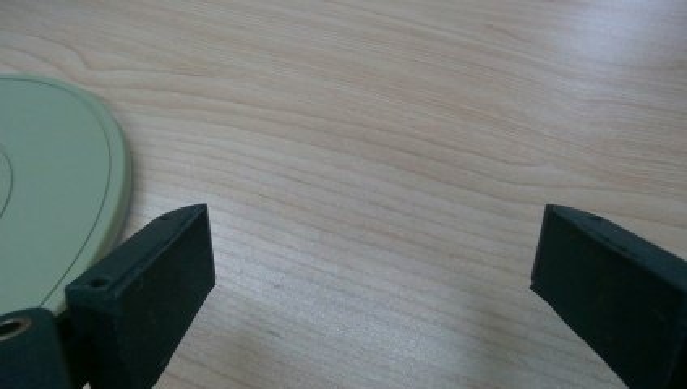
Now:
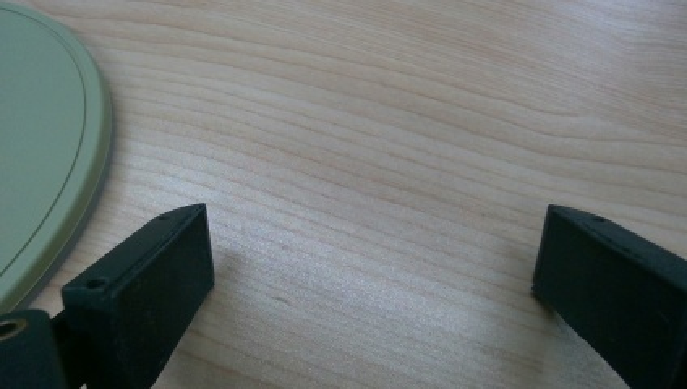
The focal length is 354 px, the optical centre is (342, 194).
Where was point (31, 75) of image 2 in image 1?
[66, 139]
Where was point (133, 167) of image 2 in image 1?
[148, 217]
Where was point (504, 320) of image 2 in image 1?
[469, 350]
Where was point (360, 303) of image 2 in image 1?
[341, 336]
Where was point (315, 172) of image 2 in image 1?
[304, 219]
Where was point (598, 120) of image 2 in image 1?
[554, 169]
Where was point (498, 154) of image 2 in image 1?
[465, 201]
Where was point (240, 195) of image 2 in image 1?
[239, 240]
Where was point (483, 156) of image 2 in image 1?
[452, 203]
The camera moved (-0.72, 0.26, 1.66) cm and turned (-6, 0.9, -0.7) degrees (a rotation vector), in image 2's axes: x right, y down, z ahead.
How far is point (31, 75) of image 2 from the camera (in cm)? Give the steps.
Same point in image 1: (66, 139)
Lens distortion: small
Without the rotation = (66, 139) rotated by (6, -0.9, 0.7) degrees = (51, 96)
Disparity in y = 96 − 75 = 21 px
Pixels from centre = 96 − 194 = -98 px
Depth = (focal length × move down − pixels from centre × move ahead) ÷ disparity = (354 × 0.26 − (-98) × 1.66) ÷ 21 = (92.04 − (-162.68)) ÷ 21 = 254.72 ÷ 21 = 12.1 cm
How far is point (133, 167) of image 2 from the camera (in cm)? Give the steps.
Same point in image 1: (148, 217)
Lens distortion: small
Without the rotation = (148, 217) rotated by (6, -0.9, 0.7) degrees = (141, 178)
Disparity in y = 178 − 167 = 11 px
Pixels from centre = 178 − 194 = -16 px
Depth = (focal length × move down − pixels from centre × move ahead) ÷ disparity = (354 × 0.26 − (-16) × 1.66) ÷ 11 = (92.04 − (-26.56)) ÷ 11 = 118.6 ÷ 11 = 10.8 cm
